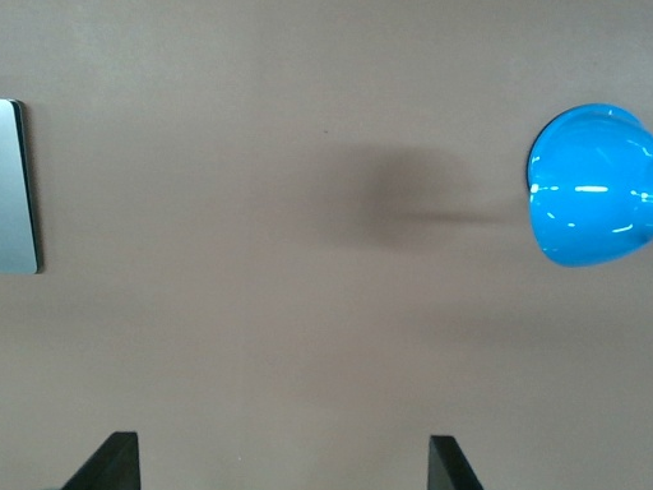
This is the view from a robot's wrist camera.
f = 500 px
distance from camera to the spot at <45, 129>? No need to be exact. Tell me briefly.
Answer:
I'd estimate 58 centimeters.
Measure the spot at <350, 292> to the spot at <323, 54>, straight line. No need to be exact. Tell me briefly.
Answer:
roughly 29 centimeters
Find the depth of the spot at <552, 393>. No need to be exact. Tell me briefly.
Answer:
I'd say 66 centimeters.
